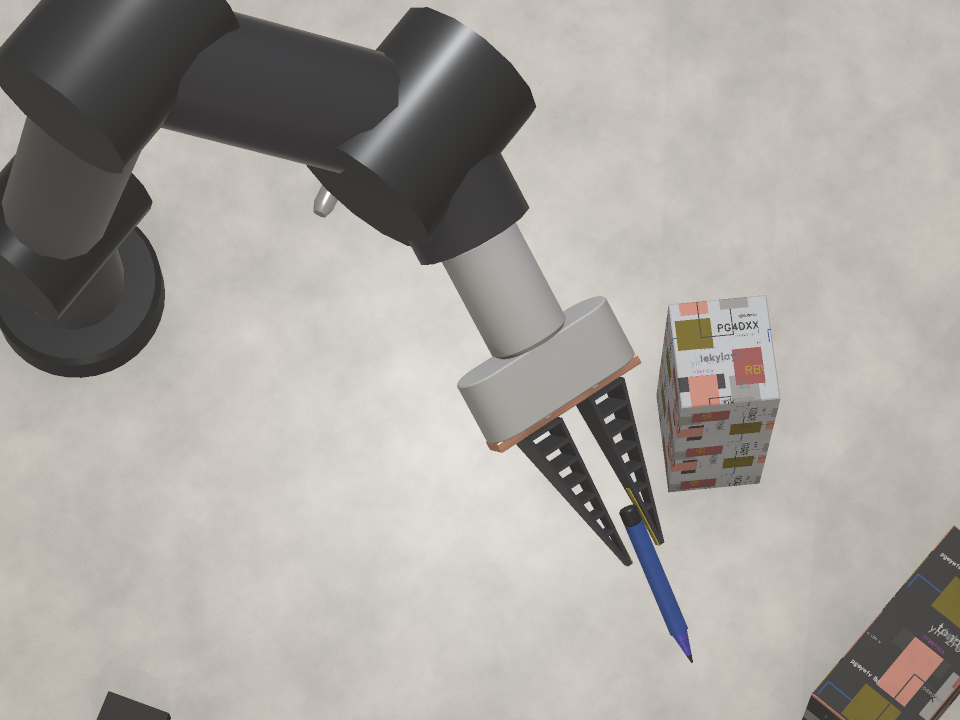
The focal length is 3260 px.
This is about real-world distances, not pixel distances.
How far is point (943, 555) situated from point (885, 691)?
0.102 metres

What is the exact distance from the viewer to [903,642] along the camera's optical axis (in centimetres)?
216.7

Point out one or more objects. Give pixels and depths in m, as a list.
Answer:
- marker [656,577]: 1.923 m

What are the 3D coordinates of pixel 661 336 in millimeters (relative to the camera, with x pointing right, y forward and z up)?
(130, 2339, 17)

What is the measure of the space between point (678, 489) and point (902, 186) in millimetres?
286

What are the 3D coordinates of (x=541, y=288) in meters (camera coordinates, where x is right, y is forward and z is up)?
(0.035, 1.869, 0.041)

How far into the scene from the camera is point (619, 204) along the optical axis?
2372 millimetres

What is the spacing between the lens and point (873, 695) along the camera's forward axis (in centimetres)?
215.5

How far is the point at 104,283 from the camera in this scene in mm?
2259

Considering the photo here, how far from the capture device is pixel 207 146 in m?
2.390

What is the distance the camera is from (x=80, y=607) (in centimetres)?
227.6

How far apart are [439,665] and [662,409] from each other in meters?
0.237

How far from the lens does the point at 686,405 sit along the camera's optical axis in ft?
6.959

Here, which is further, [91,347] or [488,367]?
[91,347]

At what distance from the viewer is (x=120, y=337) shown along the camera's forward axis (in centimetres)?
230.5

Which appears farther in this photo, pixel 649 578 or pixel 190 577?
pixel 190 577

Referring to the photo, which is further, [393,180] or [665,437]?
[665,437]

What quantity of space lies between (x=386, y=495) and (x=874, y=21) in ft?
1.681
